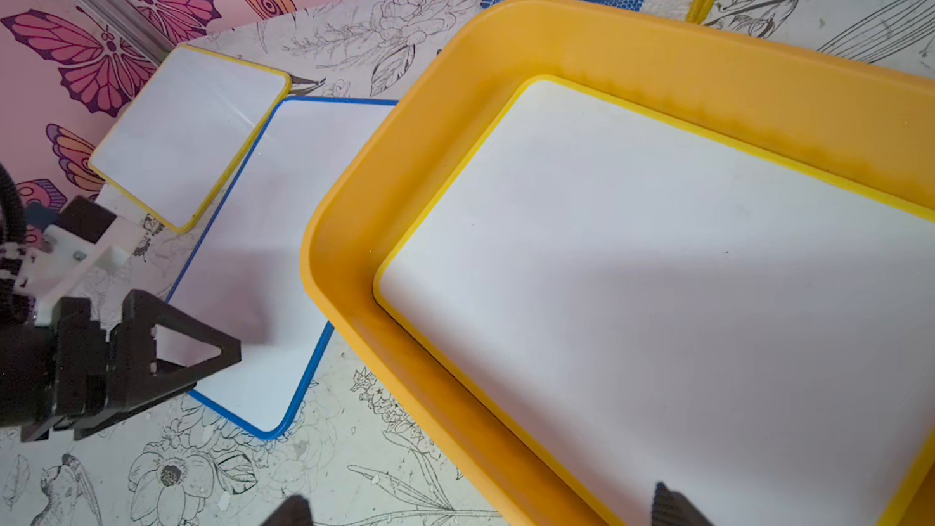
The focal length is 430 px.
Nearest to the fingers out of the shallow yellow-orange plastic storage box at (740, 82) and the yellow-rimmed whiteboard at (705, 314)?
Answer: The yellow-rimmed whiteboard
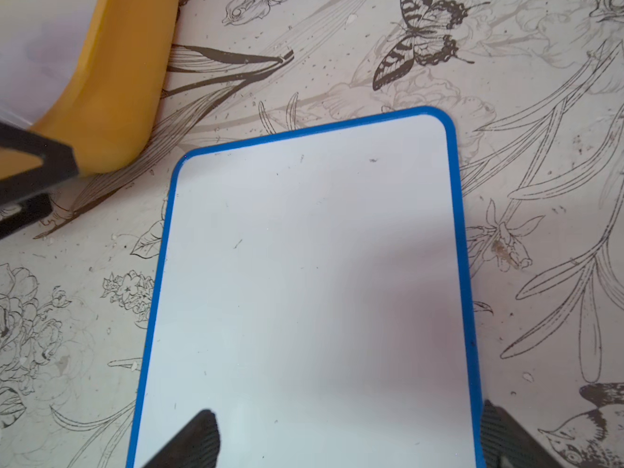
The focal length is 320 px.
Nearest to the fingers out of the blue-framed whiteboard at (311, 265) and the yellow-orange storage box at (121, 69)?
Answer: The blue-framed whiteboard
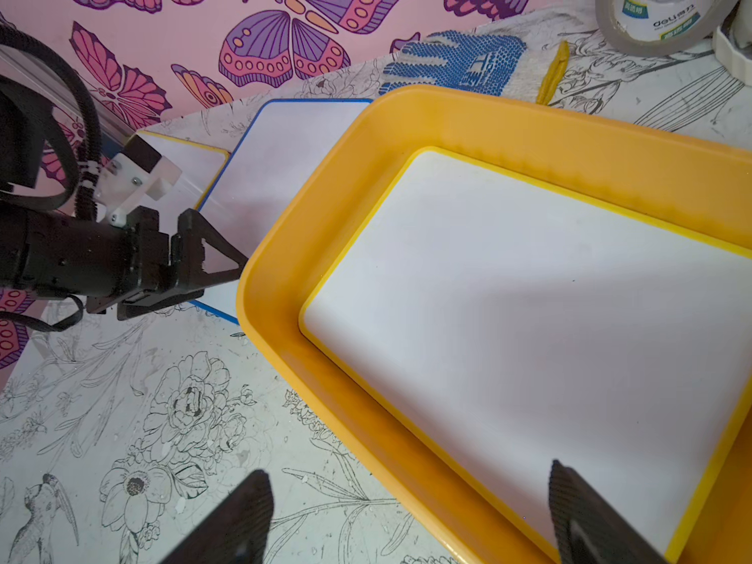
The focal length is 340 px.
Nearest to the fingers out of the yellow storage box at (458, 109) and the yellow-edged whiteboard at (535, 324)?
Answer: The yellow-edged whiteboard
